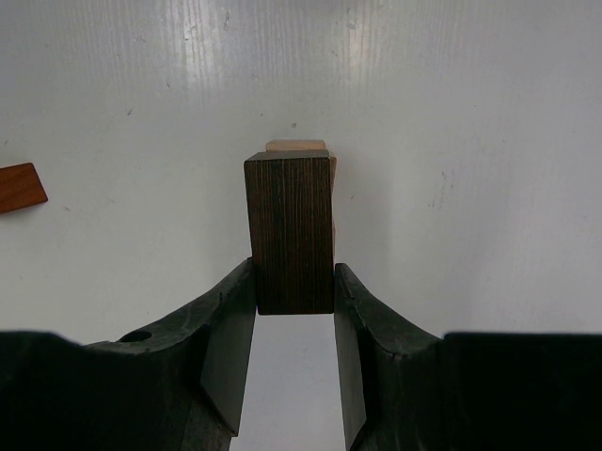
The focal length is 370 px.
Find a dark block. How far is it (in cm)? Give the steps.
Position in the image: (291, 221)
Edge pixels: (249, 227), (333, 227)
Size in pixels = 333 - 249 = 84 px
Actual size ≈ 3.0 cm
Depth = focal length × actual size / size in pixels = 370 × 3.0 / 84 = 13.2 cm
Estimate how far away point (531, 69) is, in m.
0.238
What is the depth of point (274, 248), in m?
0.136
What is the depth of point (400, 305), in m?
0.291
